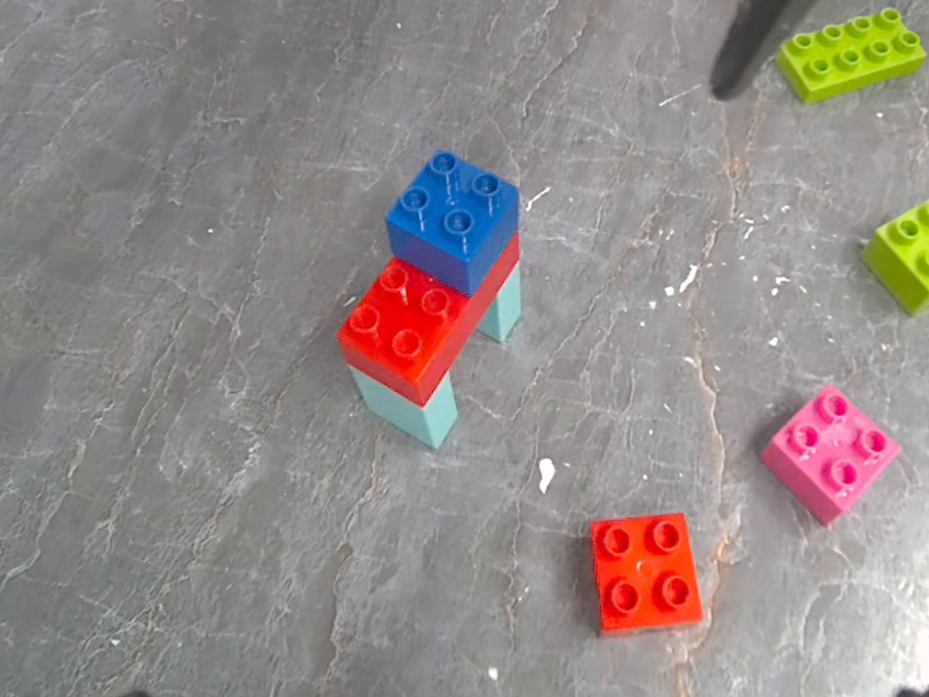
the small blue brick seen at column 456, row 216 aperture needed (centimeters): 3.5
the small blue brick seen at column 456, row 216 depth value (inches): 9.3
